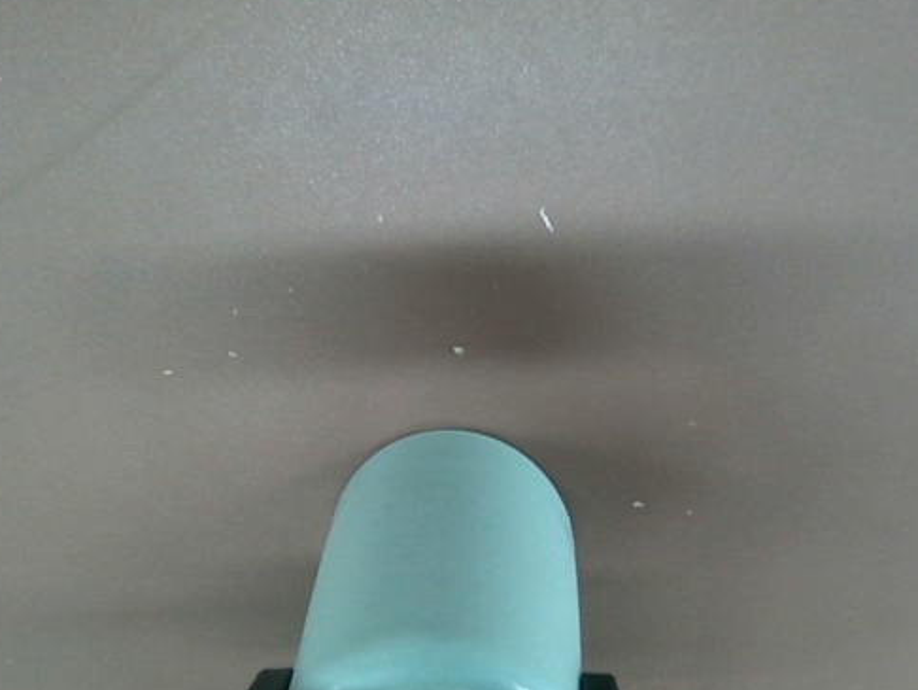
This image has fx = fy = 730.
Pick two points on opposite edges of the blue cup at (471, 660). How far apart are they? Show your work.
True size ≈ 5.5 cm
Edge pixels: (297, 656), (580, 664)
Apparent size = √((580 - 297)² + (664 - 656)²) = 283 px
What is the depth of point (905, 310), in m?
0.185
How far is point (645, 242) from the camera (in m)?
0.179
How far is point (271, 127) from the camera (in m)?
0.171
